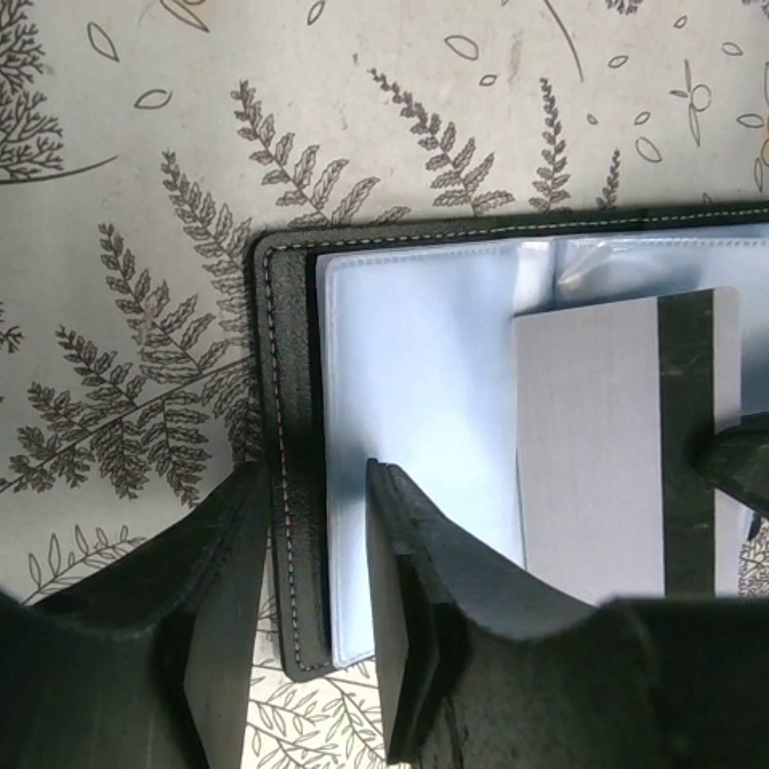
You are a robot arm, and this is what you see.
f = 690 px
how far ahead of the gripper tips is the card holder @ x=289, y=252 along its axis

3.0 centimetres.

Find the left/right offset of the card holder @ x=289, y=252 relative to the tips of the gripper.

Left: 0.6 centimetres.

